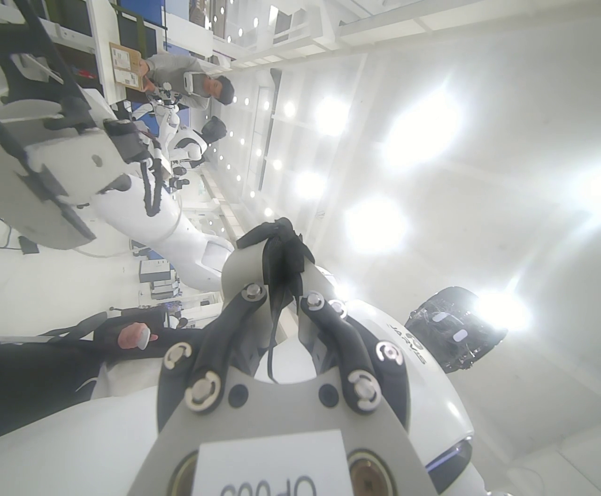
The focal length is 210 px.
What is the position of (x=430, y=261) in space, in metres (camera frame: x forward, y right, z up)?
(3.555, 2.400, -0.261)

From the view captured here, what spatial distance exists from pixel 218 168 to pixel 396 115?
20.217ft

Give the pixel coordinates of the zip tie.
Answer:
(273, 323)

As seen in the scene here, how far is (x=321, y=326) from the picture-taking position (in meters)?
0.08

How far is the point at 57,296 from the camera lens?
193.6 centimetres

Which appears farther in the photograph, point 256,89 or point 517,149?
point 256,89

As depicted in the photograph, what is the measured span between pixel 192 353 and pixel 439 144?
14.295 ft

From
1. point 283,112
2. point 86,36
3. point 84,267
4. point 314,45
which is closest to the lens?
point 86,36

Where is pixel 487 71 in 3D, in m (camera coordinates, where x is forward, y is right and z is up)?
(2.881, 2.728, 2.406)

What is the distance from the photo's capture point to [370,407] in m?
0.05

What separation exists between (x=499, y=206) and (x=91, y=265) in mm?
5480

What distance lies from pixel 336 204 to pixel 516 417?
4.30 metres

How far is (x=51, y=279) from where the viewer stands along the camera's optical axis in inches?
73.19

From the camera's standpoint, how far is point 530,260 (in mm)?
2695

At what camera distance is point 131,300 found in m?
4.09

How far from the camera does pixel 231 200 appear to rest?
7.44 meters

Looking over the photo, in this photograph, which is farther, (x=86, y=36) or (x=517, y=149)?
(x=517, y=149)

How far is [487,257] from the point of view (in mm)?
3012
